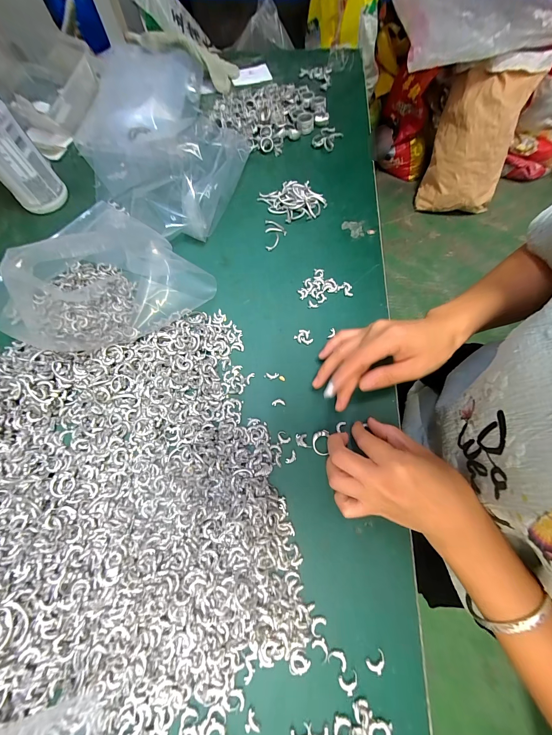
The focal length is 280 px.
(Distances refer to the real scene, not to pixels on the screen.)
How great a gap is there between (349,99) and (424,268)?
0.939 meters

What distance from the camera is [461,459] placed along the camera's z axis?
10.66 inches

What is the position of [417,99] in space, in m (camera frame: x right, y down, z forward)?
(0.590, -1.120, 1.171)

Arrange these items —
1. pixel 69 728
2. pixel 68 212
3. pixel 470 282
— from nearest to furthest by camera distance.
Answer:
pixel 69 728 < pixel 68 212 < pixel 470 282

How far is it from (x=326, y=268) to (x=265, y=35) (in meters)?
1.464

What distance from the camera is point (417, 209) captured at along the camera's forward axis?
1.424 metres

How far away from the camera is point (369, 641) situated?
0.233 meters

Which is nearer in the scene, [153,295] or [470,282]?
[153,295]

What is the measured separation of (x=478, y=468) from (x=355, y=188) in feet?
1.336

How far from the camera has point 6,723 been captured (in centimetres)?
21.3

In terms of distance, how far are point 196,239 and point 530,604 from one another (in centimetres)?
49.4

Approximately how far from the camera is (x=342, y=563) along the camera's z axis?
0.255 m

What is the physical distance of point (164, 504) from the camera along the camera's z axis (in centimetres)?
27.2

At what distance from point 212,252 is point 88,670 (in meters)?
0.435

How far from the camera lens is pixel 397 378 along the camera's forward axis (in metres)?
0.260

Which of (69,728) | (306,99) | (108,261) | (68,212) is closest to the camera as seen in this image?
(69,728)

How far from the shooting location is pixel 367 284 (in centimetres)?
35.7

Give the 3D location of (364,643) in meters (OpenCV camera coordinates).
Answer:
(0.073, 0.229, 0.234)

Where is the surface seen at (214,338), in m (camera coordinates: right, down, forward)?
(-0.073, -0.034, 0.333)

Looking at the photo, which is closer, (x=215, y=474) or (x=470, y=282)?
(x=215, y=474)

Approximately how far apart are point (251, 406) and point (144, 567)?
0.555 ft

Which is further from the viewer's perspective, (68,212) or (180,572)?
(68,212)

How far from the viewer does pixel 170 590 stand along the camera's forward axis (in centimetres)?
23.6
